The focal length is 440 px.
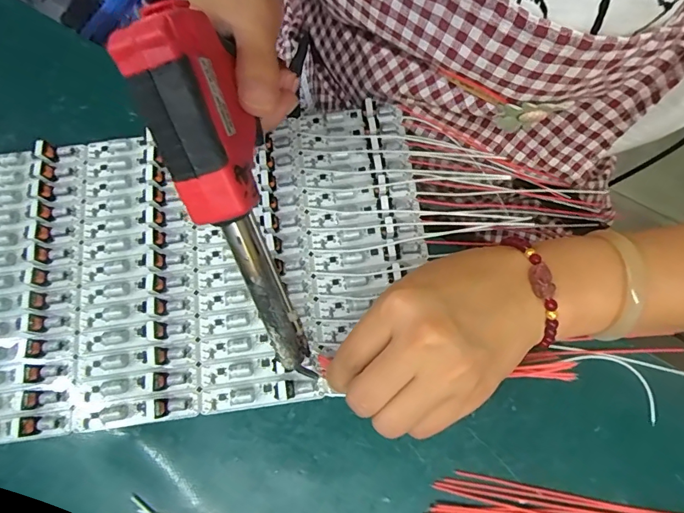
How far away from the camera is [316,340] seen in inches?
10.79

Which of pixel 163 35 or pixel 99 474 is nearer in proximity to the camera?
pixel 163 35

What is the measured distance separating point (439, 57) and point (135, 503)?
298 mm

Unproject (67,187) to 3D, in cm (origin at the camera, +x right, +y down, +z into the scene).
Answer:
(-18.6, -4.7, 31.1)

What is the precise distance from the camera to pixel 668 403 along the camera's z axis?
243 mm

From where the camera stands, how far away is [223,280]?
0.287 meters

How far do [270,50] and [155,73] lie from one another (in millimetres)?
67

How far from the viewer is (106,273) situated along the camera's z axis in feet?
0.957

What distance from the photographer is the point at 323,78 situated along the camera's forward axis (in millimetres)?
389

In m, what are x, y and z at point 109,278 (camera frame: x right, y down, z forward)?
(-0.149, 0.014, 0.292)

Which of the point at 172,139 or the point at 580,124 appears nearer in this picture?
the point at 172,139

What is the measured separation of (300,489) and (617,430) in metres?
0.187

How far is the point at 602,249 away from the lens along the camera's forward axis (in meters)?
0.224

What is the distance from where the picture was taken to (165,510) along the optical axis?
0.831 feet

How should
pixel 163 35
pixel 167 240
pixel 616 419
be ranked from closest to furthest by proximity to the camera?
pixel 163 35 < pixel 616 419 < pixel 167 240

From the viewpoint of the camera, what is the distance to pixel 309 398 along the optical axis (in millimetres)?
264

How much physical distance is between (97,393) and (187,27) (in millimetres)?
215

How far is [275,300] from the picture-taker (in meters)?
0.221

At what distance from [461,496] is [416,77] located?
0.257m

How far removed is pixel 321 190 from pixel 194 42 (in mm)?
134

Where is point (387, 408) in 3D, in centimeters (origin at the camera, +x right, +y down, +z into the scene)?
(2.2, 7.2, 20.6)

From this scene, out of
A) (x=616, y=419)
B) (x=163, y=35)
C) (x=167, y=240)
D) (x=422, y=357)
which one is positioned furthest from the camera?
(x=167, y=240)

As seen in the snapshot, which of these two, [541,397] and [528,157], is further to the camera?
[528,157]
